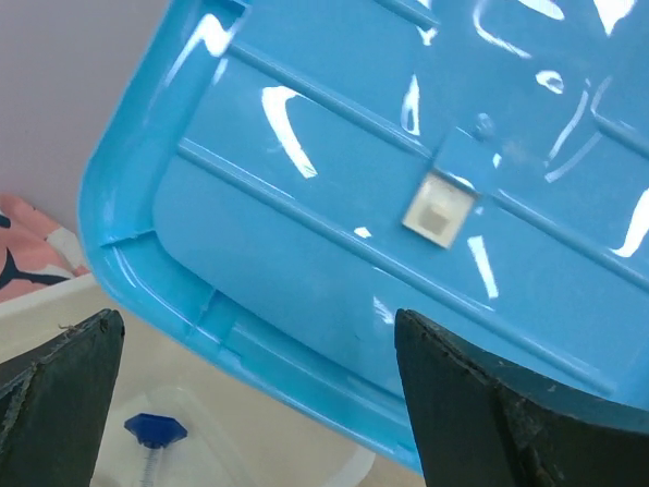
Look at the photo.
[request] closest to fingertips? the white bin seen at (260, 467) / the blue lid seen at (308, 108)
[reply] blue lid
